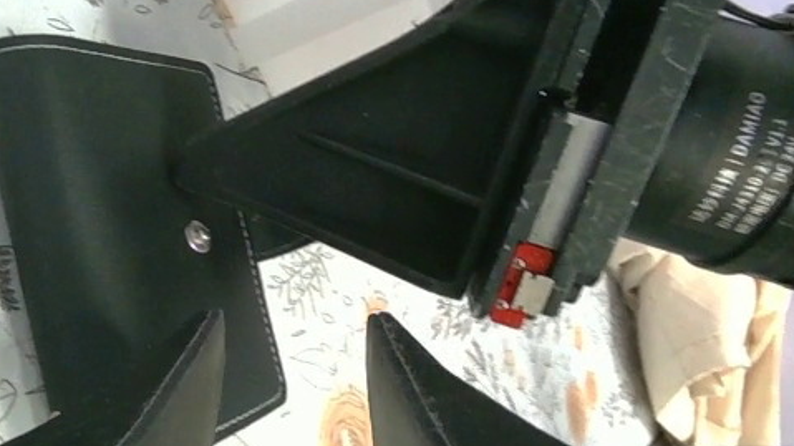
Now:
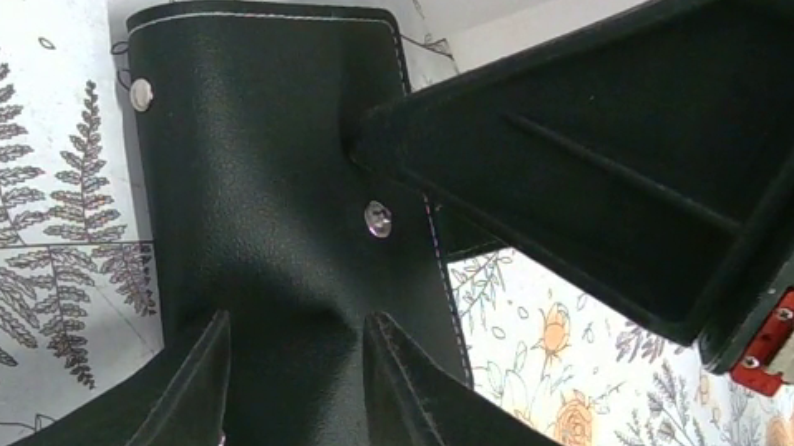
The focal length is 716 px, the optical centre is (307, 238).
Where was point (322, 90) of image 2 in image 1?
[153, 107]
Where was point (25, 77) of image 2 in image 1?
out of view
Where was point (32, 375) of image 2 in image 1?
out of view
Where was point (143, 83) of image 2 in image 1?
out of view
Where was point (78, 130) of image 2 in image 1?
out of view
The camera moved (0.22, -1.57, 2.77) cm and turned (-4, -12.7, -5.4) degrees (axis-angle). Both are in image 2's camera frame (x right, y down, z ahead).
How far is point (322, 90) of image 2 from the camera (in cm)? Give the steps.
Same point in image 1: (153, 107)
Lens distortion: small
With the camera's turn undone = (153, 107) rotated by (4, 12.7, 5.4) degrees = (328, 51)
Parallax in y = 51 - 90 = -39 px
Pixels from centre = 51 - 238 = -187 px
Depth = (focal length × move down - pixels from centre × move ahead) / parallax = (716 × (-1.57) - (-187) × 2.77) / (-39) = (-1124.12 - (-517.99)) / (-39) = -606.13 / (-39) = 15.5 cm
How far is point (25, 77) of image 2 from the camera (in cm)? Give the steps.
Same point in image 1: out of view, so can't triangulate
Depth ≈ 13.6 cm
